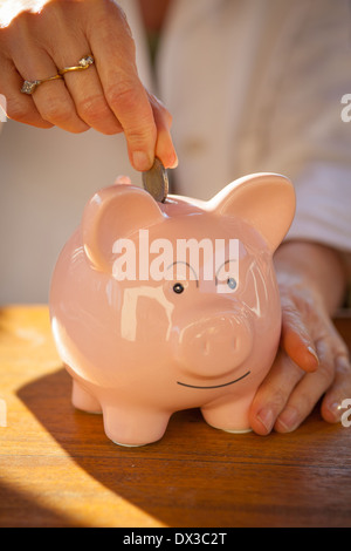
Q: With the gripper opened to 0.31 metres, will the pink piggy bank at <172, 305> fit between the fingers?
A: Yes.
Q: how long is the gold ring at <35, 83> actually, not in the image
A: 0.021 metres.
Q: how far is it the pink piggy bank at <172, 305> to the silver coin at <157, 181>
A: 0.073 metres.
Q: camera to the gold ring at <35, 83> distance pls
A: 0.404 metres.
